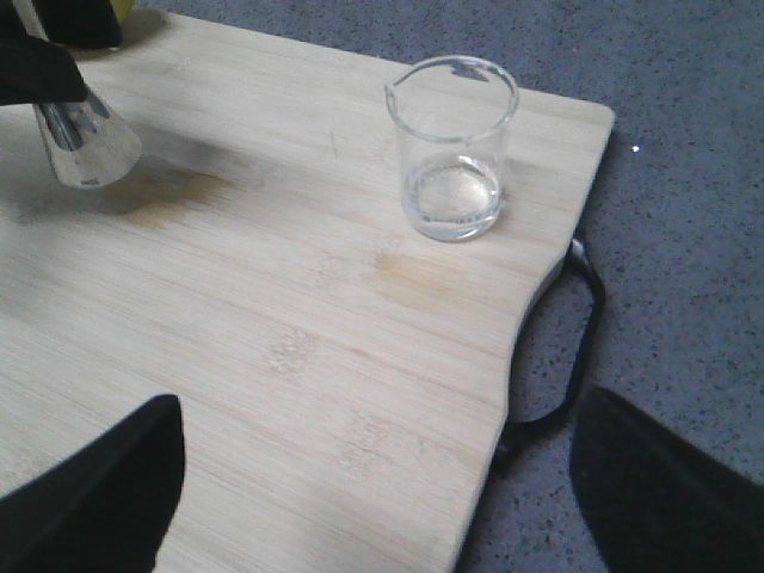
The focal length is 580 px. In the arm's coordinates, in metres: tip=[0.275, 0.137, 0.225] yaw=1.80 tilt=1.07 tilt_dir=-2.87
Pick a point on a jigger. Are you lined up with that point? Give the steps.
Jigger: at (91, 146)
Going straight down, the gripper lands at: (416, 553)
Error right in the picture ~ -0.127 m
Error up in the picture ~ 0.156 m
Picture right, in the arm's axes = (cos(yaw), sin(yaw)) = (cos(1.80), sin(1.80)) = (-0.227, 0.974)
Picture up, in the arm's axes = (-sin(yaw), cos(yaw)) = (-0.974, -0.227)
Move = error right * picture right + error up * picture up = -0.127 * (-0.227, 0.974) + 0.156 * (-0.974, -0.227) = (-0.123, -0.159) m
New position = tip + move = (0.275, 0.137) + (-0.123, -0.159) = (0.152, -0.022) m
Length of the move = sqrt((-0.123)**2 + (-0.159)**2) = 0.201 m
Lined up (within 0.02 m)? 0.201 >= 0.02, so no
